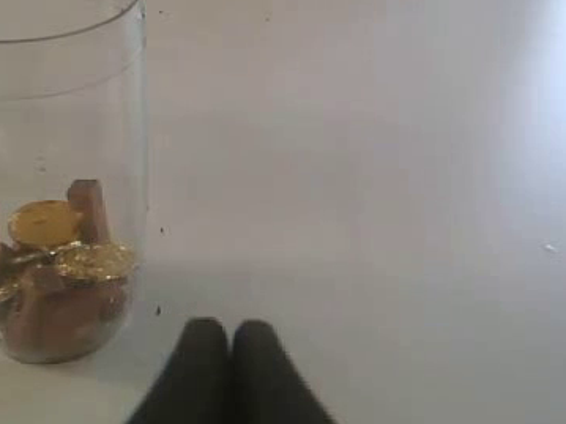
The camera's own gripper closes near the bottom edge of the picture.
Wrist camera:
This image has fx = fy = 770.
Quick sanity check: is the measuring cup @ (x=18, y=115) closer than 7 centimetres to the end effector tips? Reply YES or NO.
NO
